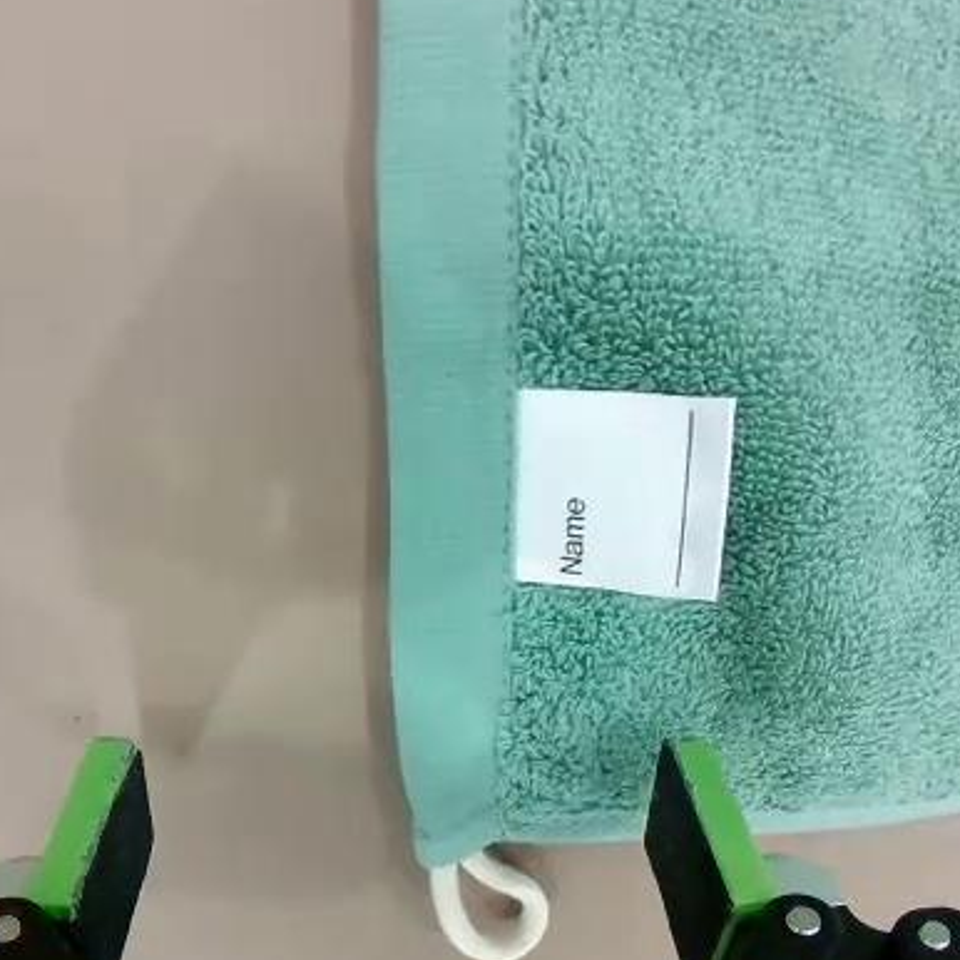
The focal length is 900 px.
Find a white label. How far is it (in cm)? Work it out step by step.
Position in the image: (627, 493)
Edge pixels: (516, 486), (727, 501)
Size in the image = √((727 − 516)² + (501 − 486)²) = 212 px
True size ≈ 3.2 cm
Depth = focal length × true size / size in the image = 900 × 3.2 / 212 = 13.6 cm
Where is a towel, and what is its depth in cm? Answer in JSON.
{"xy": [812, 294], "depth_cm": 12.0}
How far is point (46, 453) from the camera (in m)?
0.134
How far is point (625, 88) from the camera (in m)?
0.111
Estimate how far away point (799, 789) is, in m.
0.155
